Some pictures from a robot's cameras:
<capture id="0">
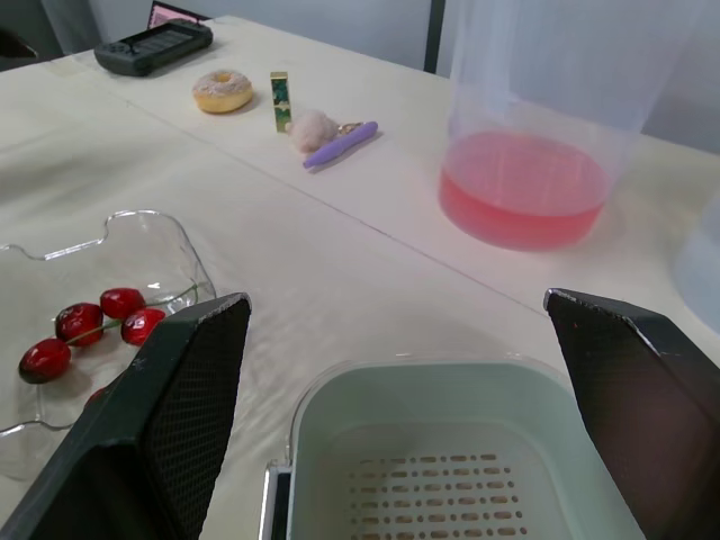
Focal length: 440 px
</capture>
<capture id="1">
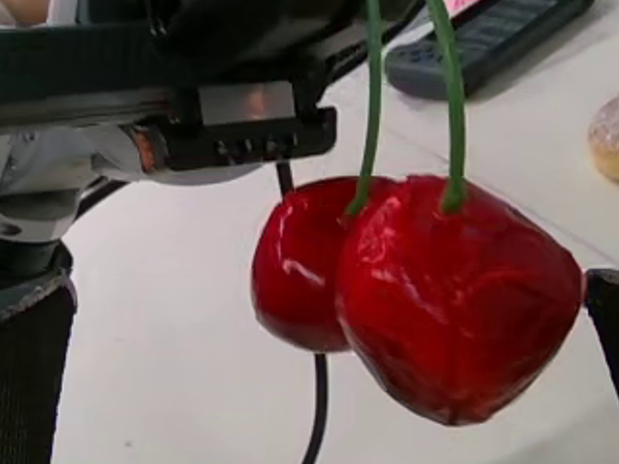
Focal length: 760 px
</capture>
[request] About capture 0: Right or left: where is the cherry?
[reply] left
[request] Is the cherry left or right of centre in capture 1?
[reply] right
